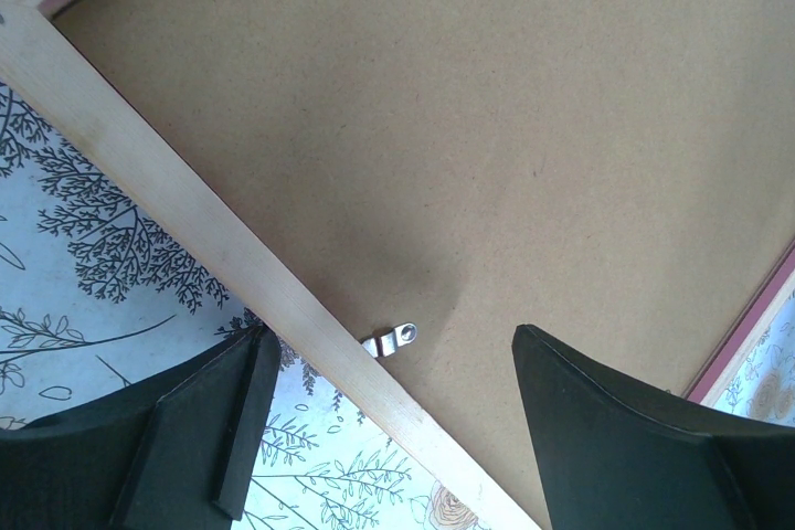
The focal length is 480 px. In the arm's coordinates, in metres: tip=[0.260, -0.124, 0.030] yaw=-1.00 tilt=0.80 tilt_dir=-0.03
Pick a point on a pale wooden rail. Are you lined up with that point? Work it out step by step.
Pale wooden rail: pixel (205, 236)
Spot straight below the gripper: (368, 315)
Error right in the image ≈ -0.052 m
Error up in the image ≈ 0.032 m
Image right, in the arm's axes = (cos(yaw), sin(yaw)) = (cos(-1.00), sin(-1.00)) = (0.540, -0.841)
Image up, in the arm's axes = (-sin(yaw), cos(yaw)) = (0.841, 0.540)
Move = error right × image right + error up × image up = -0.052 × (0.540, -0.841) + 0.032 × (0.841, 0.540) = (-0.001, 0.061) m
New position = tip + move = (0.260, -0.124) + (-0.001, 0.061) = (0.259, -0.063) m
Length of the move = √((-0.001)² + 0.061²) = 0.061 m
Lined up (within 0.02 m)? 0.061 ≥ 0.02, so no
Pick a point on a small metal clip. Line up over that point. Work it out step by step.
Small metal clip: pixel (391, 341)
Spot straight below the gripper: (368, 315)
Error right in the image ≈ 0.007 m
Error up in the image ≈ -0.011 m
Image right, in the arm's axes = (cos(yaw), sin(yaw)) = (cos(-1.00), sin(-1.00)) = (0.540, -0.841)
Image up, in the arm's axes = (-sin(yaw), cos(yaw)) = (0.841, 0.540)
Move = error right × image right + error up × image up = 0.007 × (0.540, -0.841) + (-0.011) × (0.841, 0.540) = (-0.005, -0.012) m
New position = tip + move = (0.260, -0.124) + (-0.005, -0.012) = (0.255, -0.136) m
Length of the move = √((-0.005)² + (-0.012)²) = 0.013 m
Already lined up (within 0.02 m)? 0.013 < 0.02, so yes
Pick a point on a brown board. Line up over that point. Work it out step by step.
Brown board: pixel (483, 166)
Spot straight below the gripper: (368, 315)
Error right in the image ≈ 0.047 m
Error up in the image ≈ 0.049 m
Image right, in the arm's axes = (cos(yaw), sin(yaw)) = (cos(-1.00), sin(-1.00)) = (0.540, -0.841)
Image up, in the arm's axes = (-sin(yaw), cos(yaw)) = (0.841, 0.540)
Move = error right × image right + error up × image up = 0.047 × (0.540, -0.841) + 0.049 × (0.841, 0.540) = (0.067, -0.013) m
New position = tip + move = (0.260, -0.124) + (0.067, -0.013) = (0.327, -0.137) m
Length of the move = √(0.067² + (-0.013)²) = 0.068 m
Already lined up (within 0.02 m)? 0.068 ≥ 0.02, so no
